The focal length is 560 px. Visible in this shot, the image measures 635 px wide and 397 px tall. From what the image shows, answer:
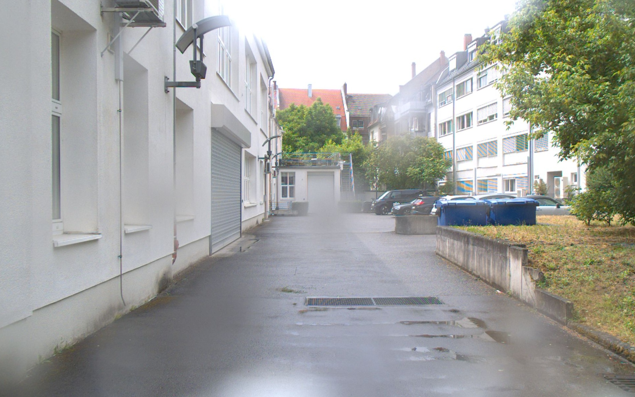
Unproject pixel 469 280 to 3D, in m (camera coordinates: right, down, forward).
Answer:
(2.86, 1.47, 10.53)

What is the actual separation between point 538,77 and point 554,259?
3459mm

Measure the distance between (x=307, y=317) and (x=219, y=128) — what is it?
7.89 metres

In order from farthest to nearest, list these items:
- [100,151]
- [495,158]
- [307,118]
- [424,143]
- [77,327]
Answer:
1. [307,118]
2. [424,143]
3. [495,158]
4. [100,151]
5. [77,327]

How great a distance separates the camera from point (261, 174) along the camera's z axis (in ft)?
99.1

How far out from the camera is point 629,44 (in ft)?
28.4

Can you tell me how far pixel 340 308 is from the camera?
27.8 ft

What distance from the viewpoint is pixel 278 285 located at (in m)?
10.3

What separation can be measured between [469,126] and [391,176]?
29.0 ft

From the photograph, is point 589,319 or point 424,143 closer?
point 589,319

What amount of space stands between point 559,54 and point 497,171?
38.4 m

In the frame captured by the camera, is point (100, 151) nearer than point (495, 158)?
Yes

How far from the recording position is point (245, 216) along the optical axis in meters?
22.1

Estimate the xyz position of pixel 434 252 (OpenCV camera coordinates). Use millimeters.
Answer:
(3138, 1383, 15006)

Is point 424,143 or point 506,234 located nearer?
point 506,234

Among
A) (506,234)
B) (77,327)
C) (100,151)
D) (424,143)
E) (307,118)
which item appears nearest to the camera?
(77,327)

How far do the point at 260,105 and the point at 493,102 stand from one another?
24.6 metres

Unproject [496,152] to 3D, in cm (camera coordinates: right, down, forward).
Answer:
(1511, -368, 4709)

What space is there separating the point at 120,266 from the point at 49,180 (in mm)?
2136

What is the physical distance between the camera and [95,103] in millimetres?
6459

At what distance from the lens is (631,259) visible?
8.03 m

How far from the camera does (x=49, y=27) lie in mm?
5256

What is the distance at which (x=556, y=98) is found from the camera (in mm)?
9460
